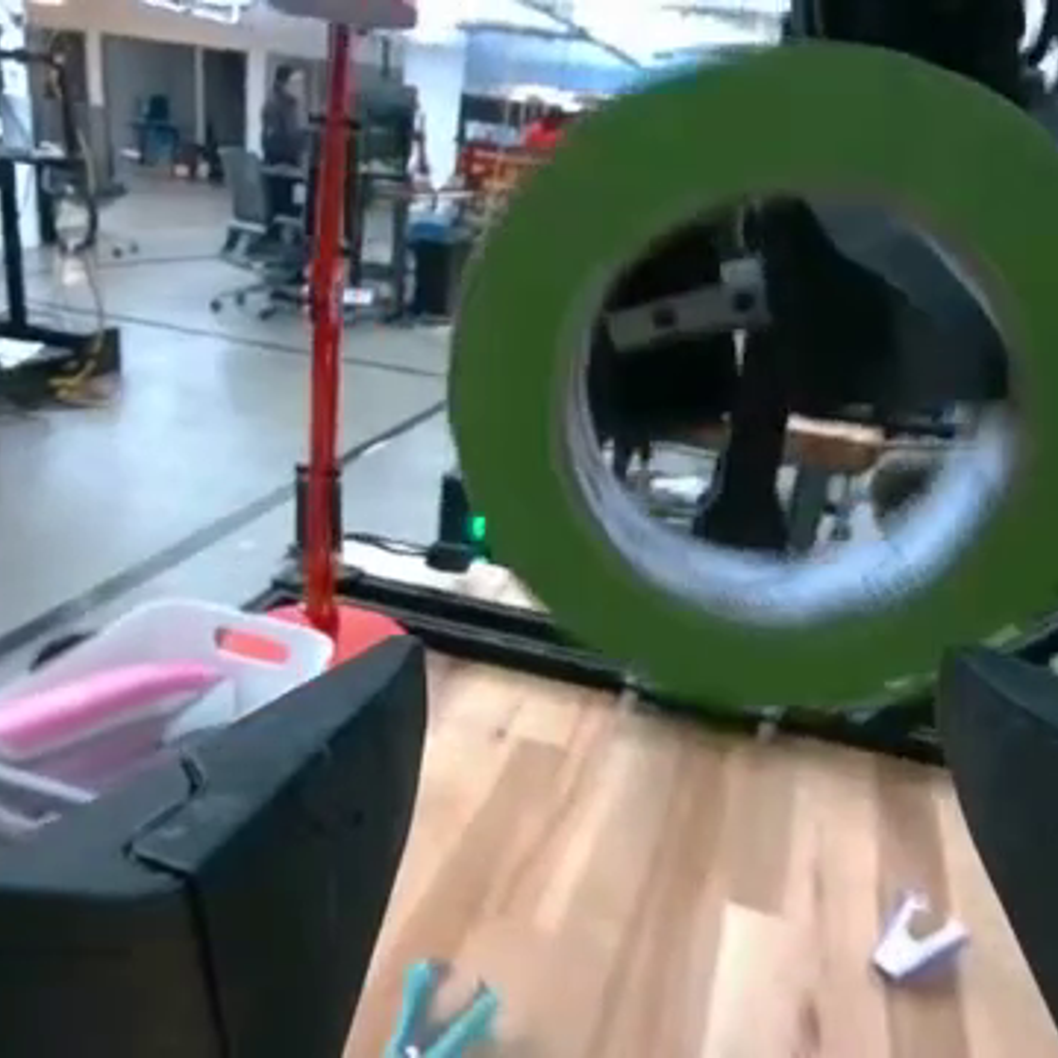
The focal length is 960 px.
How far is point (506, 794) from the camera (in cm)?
62.9
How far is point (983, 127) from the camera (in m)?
0.146
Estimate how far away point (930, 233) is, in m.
0.154
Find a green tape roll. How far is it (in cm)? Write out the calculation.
Pixel: (742, 630)
Edges: (677, 81), (928, 667)
Size in pixels = √((928 − 677)² + (667 − 81)²) = 637 px
Real size ≈ 11.1 cm
Distance = focal length × real size ÷ size in pixels = 960 × 11.1 ÷ 637 = 16.7 cm
